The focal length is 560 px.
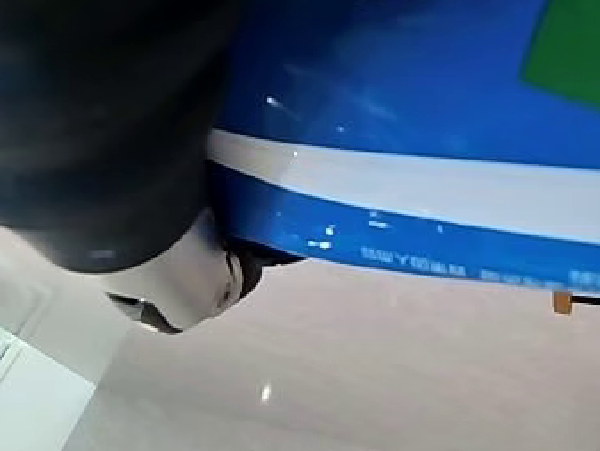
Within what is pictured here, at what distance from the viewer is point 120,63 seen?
0.068 metres

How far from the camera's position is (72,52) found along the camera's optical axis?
6.5cm

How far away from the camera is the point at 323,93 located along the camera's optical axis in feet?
0.317

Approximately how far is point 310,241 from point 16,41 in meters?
0.055

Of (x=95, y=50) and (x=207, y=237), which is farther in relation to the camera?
(x=207, y=237)

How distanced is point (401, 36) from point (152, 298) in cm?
7.2

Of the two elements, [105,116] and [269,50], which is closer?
[105,116]

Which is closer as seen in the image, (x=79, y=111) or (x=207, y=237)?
(x=79, y=111)

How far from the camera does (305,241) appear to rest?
10.0 cm

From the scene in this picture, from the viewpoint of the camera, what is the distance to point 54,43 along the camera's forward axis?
0.064 m

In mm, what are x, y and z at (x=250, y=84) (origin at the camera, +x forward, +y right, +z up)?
(99, -9, 25)

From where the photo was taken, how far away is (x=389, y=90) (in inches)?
3.74

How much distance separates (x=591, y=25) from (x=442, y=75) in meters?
0.027

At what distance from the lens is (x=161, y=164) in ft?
0.282

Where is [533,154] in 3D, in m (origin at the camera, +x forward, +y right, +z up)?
(0.095, 0.040, 0.012)

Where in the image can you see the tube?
(518,134)

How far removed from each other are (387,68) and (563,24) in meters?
0.029

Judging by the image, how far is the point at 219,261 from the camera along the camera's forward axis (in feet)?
0.393
